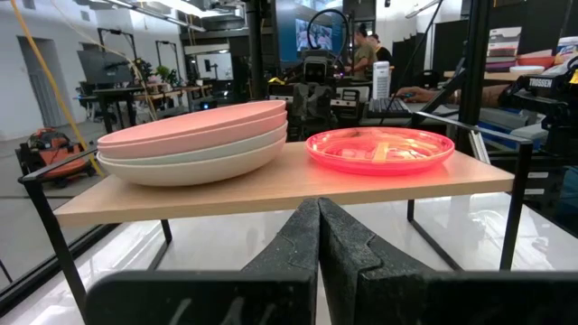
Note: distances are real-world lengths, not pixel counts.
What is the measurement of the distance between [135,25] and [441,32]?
3805 mm

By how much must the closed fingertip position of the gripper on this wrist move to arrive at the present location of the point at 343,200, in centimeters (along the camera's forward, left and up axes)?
(13.5, -3.4, -1.1)

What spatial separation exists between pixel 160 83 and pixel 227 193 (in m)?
3.931

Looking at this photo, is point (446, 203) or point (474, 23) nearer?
point (446, 203)

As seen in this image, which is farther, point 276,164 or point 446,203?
point 446,203

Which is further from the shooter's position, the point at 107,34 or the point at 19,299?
the point at 107,34

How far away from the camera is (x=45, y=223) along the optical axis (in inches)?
8.36

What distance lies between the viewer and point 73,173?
3.186 m

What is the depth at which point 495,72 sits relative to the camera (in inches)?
81.00

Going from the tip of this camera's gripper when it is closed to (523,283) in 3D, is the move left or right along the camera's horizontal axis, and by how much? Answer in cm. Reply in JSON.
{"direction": "right", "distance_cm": 1.7}

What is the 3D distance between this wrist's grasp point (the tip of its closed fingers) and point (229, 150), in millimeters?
154

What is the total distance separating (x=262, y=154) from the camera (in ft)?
0.914

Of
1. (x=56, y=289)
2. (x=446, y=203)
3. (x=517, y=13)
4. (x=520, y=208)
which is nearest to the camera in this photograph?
(x=520, y=208)

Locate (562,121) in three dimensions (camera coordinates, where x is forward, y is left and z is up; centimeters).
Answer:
(67.0, -62.7, 10.2)

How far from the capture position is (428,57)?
124.65 inches

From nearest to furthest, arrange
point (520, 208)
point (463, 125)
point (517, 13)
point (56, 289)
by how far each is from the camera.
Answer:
point (520, 208), point (463, 125), point (56, 289), point (517, 13)

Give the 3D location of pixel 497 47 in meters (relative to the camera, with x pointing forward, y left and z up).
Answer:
(2.227, -1.585, 0.909)

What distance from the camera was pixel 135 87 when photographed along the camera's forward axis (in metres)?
3.541

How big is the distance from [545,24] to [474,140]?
2.155 metres

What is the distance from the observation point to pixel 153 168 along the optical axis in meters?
0.231

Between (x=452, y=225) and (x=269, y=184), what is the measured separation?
0.336 meters

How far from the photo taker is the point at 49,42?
151.66 inches

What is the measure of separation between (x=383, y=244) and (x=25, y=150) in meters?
4.461

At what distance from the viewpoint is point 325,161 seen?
286mm

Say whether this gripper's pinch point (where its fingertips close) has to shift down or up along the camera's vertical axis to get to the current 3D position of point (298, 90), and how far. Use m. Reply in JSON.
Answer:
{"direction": "up", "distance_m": 0.161}

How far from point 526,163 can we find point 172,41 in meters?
4.719

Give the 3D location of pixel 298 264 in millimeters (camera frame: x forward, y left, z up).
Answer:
(61, -1, -21)
